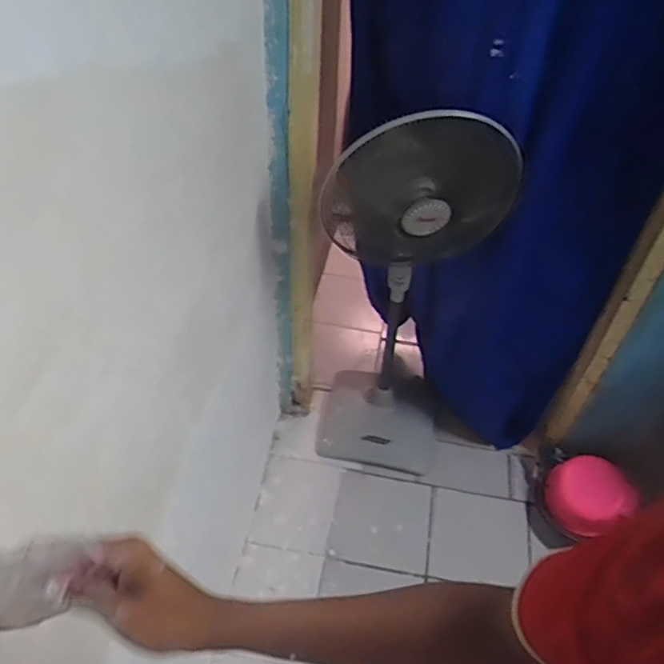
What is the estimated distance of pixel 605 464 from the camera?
174.6 cm

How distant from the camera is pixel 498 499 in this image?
1.943 metres

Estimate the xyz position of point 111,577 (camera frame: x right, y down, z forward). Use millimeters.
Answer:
(-156, 173, 425)

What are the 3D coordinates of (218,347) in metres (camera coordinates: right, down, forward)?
(-0.344, 0.047, 1.823)

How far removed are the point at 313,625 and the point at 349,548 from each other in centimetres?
141.7

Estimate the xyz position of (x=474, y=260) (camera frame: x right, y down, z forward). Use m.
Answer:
(0.375, -0.189, 1.585)

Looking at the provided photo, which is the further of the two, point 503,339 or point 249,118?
point 503,339

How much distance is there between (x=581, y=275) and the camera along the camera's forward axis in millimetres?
1562

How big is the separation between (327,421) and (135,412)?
2.525ft

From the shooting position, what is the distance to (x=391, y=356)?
247.8 cm

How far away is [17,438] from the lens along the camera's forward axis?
1661 mm

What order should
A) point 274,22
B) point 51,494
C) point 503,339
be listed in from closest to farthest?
1. point 274,22
2. point 51,494
3. point 503,339

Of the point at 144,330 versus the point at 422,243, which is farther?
the point at 144,330

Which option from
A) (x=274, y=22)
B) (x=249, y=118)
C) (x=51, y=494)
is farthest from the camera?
(x=51, y=494)

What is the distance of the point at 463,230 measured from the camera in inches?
59.88

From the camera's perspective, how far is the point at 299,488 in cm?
198.4

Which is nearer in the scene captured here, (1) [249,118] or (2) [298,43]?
(2) [298,43]

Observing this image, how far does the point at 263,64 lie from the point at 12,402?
1146 millimetres

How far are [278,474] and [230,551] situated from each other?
0.941ft

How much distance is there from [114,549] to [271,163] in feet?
3.888

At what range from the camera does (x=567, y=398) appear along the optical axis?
194.8 centimetres

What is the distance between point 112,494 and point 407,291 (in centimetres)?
104.0

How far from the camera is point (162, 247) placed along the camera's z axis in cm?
167.3
